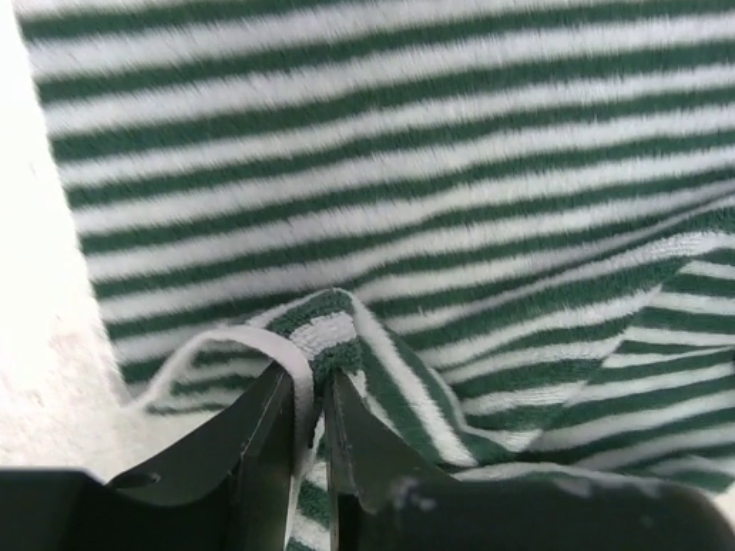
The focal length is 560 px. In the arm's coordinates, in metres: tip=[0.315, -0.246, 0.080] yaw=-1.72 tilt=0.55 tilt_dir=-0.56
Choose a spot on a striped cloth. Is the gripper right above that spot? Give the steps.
Striped cloth: pixel (512, 167)
Where the gripper would land: (283, 315)
Error right in the image ≈ 0.089 m
Error up in the image ≈ 0.044 m
Image right, in the arm's axes = (cos(yaw), sin(yaw)) = (cos(-1.72), sin(-1.72)) = (-0.149, -0.989)
Image up, in the arm's axes = (-sin(yaw), cos(yaw)) = (0.989, -0.149)
Move = error right · image right + error up · image up = 0.089 · (-0.149, -0.989) + 0.044 · (0.989, -0.149) = (0.030, -0.095) m
New position = tip + move = (0.315, -0.246) + (0.030, -0.095) = (0.345, -0.341) m
Distance to move = √(0.030² + (-0.095)²) = 0.100 m
Lined up (within 0.02 m)? 0.100 ≥ 0.02, so no
